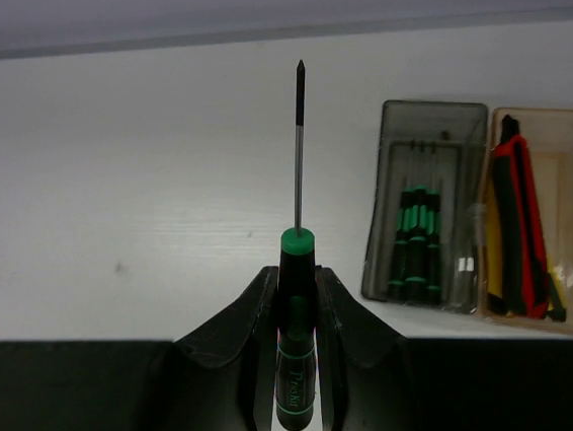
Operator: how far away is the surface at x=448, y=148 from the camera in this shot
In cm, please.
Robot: 36.2
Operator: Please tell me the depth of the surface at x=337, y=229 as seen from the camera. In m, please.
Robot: 0.368
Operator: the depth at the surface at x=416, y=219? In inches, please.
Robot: 13.2
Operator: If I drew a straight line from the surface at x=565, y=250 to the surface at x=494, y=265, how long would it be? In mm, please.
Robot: 76
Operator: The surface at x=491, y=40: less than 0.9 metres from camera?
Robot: yes
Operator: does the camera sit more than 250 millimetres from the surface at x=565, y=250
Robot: yes
